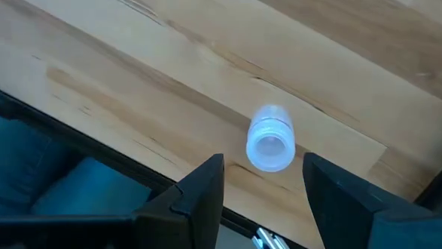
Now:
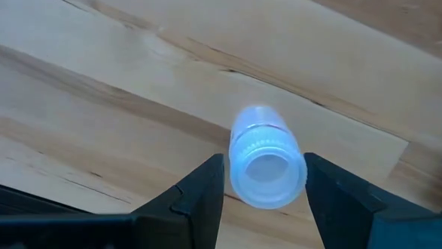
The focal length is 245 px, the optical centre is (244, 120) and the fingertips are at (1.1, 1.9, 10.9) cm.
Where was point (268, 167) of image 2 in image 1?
[270, 143]
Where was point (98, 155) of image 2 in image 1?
[158, 126]
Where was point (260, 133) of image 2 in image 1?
[269, 122]
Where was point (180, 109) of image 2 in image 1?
[218, 100]
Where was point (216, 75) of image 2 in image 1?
[247, 79]
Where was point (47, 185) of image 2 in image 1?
[122, 143]
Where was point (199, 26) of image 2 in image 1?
[240, 44]
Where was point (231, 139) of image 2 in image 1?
[250, 125]
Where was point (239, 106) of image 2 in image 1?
[259, 103]
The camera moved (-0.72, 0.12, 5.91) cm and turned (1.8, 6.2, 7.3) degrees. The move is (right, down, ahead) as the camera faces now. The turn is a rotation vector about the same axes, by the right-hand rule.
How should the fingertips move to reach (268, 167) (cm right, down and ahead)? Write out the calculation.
Same point in image 1: (270, 143)
Lens distortion: small
Without the rotation = (270, 143) rotated by (-1.8, -6.2, -7.3) degrees = (247, 149)
Disparity in x = 247 - 268 = -21 px
Pixels from centre = 247 - 244 = 3 px
Depth = (focal length × move right - pixels from centre × move ahead) / disparity = (245 × (-0.72) - 3 × 5.91) / (-21) = (-176.4 - 17.73) / (-21) = -194.13 / (-21) = 9.2 cm
Right of the camera = (x - centre x) × depth / focal length = (268 - 244) × 9.2 / 245 = 0.9 cm
Down from the camera = (y - centre y) × depth / focal length = (167 - 120) × 9.2 / 245 = 1.8 cm
From the fingertips = (right, down, depth) - fingertips = (0.9, 1.8, 9.2) - (1.1, 1.9, 10.9) = (-0.2, -0.1, -1.7) cm
If I closed now, would that point be between the fingertips? yes
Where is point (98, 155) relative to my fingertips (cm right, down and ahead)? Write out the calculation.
Same point in image 1: (158, 126)
Lens distortion: small
Without the rotation = (158, 126) rotated by (-1.8, -6.2, -7.3) degrees = (129, 147)
Disparity in x = 129 - 98 = 31 px
Pixels from centre = 129 - 244 = -115 px
Depth = (focal length × move right - pixels from centre × move ahead) / disparity = (245 × (-0.72) - (-115) × 5.91) / 31 = (-176.4 - (-679.65)) / 31 = 503.25 / 31 = 16.2 cm
Right of the camera = (x - centre x) × depth / focal length = (98 - 244) × 16.2 / 245 = -9.7 cm
Down from the camera = (y - centre y) × depth / focal length = (155 - 120) × 16.2 / 245 = 2.3 cm
From the fingertips = (right, down, depth) - fingertips = (-9.7, 2.3, 16.2) - (1.1, 1.9, 10.9) = (-10.8, 0.4, 5.3) cm
If I closed now, would that point be between the fingertips? no
